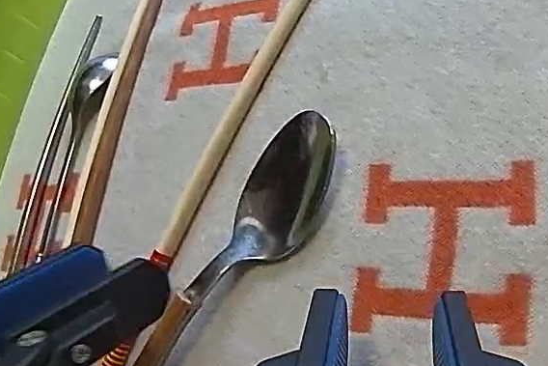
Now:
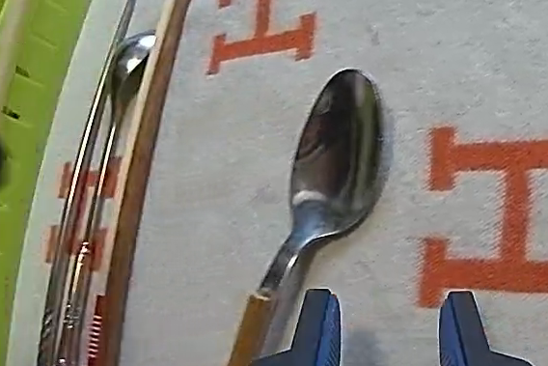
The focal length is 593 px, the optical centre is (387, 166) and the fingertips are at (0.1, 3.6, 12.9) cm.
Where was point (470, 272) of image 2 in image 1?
[399, 301]
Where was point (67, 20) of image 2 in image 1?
[34, 35]
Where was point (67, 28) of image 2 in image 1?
[34, 43]
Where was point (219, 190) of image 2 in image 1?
[170, 213]
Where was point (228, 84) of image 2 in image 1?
[184, 111]
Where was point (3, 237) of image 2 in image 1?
out of view
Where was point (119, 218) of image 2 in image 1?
[73, 232]
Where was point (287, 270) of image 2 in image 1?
[214, 288]
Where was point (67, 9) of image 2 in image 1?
[35, 24]
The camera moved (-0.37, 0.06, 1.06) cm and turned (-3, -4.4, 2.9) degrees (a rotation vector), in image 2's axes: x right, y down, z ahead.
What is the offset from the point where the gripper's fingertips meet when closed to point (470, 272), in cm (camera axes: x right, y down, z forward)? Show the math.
Same point in image 1: (399, 301)
Lens distortion: small
Without the rotation = (399, 301) rotated by (3, 4.4, -2.9) degrees = (450, 267)
Shift in x = 450 - 470 = -20 px
Pixels from centre = 450 - 387 = 63 px
Depth = (focal length × move right - pixels from centre × move ahead) / shift = (593 × (-0.37) - 63 × 1.06) / (-20) = (-219.41 - 66.78) / (-20) = -286.19 / (-20) = 14.3 cm
Right of the camera = (x - centre x) × depth / focal length = (470 - 387) × 14.3 / 593 = 2.0 cm
Down from the camera = (y - centre y) × depth / focal length = (272 - 166) × 14.3 / 593 = 2.6 cm
From the fingertips = (right, down, depth) - fingertips = (2.0, 2.6, 14.3) - (0.1, 3.6, 12.9) = (1.9, -1.0, 1.4) cm
Would the fingertips close on that exact spot? no
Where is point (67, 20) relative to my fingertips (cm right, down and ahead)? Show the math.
Same point in image 1: (34, 35)
Lens distortion: too large to triangulate
Depth ≈ 26.1 cm
Right of the camera ≈ -16.2 cm
Down from the camera ≈ -7.4 cm
From the fingertips = (right, down, depth) - fingertips = (-16.2, -7.4, 26.1) - (0.1, 3.6, 12.9) = (-16.3, -11.0, 13.2) cm
Would the fingertips close on that exact spot? no
